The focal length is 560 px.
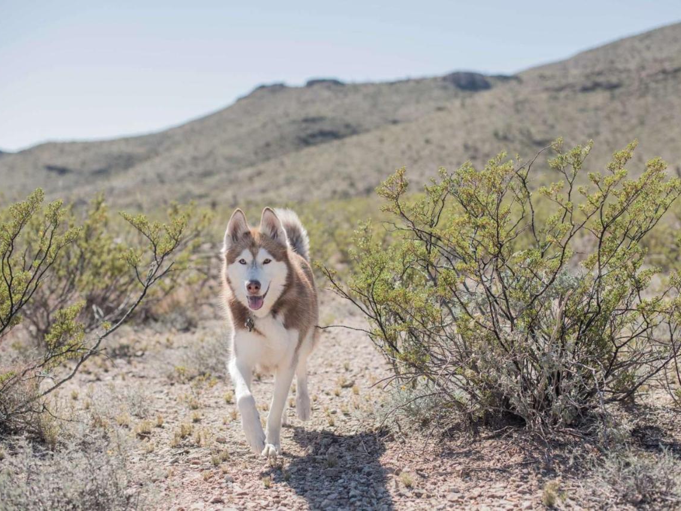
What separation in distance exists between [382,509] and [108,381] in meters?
5.01

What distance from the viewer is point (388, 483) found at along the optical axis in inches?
173

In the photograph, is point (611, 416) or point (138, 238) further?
point (138, 238)

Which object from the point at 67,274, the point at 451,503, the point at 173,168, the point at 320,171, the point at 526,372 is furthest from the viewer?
the point at 173,168

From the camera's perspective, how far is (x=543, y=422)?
4.73 m

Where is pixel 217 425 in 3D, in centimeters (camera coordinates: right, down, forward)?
(-133, 183, 606)

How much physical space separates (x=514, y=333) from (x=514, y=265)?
72 cm

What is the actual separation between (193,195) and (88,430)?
40.8 metres

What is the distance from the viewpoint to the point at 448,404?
5.00 m

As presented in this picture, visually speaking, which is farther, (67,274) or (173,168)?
(173,168)

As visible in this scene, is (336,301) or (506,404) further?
(336,301)

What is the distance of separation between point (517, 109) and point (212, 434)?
48.1 metres

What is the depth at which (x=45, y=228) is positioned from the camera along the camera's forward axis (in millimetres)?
5870

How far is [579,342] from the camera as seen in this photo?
471cm

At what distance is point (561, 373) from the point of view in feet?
15.0

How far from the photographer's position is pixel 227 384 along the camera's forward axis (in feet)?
24.8

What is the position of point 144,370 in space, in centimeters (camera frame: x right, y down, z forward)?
(-288, 169, 826)

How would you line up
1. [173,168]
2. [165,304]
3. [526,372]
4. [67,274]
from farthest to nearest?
[173,168] → [165,304] → [67,274] → [526,372]

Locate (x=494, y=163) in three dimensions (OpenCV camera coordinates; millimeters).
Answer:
(1247, -747, 4520)

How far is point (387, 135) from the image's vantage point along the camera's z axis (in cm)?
5067

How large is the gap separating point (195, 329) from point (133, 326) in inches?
43.5

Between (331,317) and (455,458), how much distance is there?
19.9 ft

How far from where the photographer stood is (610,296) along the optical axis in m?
4.59
